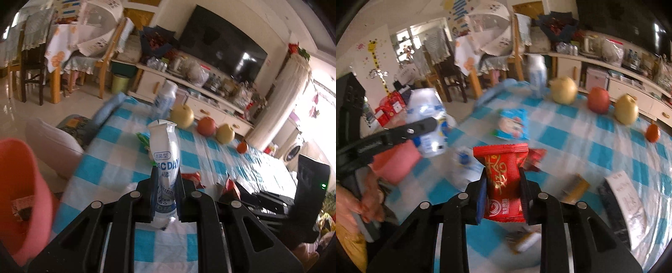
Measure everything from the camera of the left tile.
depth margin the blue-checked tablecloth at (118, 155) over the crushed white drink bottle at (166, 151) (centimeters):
17
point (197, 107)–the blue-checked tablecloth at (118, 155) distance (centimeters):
133
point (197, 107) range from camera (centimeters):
144
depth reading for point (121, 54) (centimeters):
117
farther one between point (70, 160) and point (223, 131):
point (223, 131)
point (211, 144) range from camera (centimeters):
45
